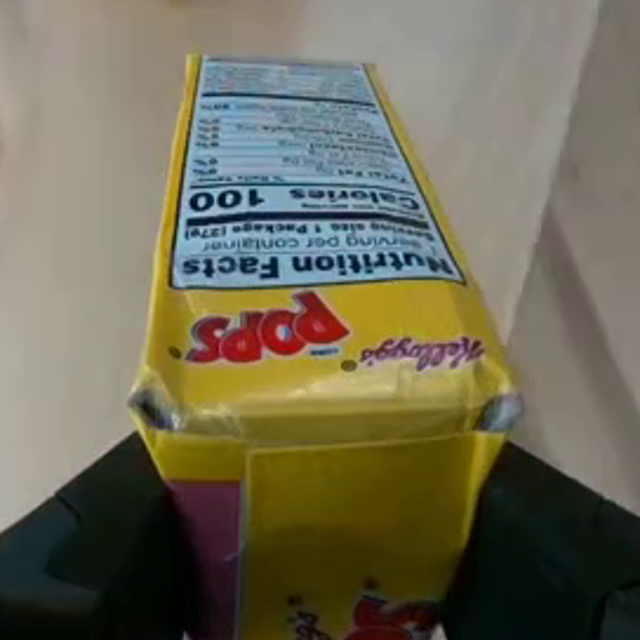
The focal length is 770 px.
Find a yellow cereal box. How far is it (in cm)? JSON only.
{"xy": [309, 250], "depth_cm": 9.1}
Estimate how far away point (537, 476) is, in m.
0.080
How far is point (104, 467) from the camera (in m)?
0.081
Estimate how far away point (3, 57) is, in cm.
46.4
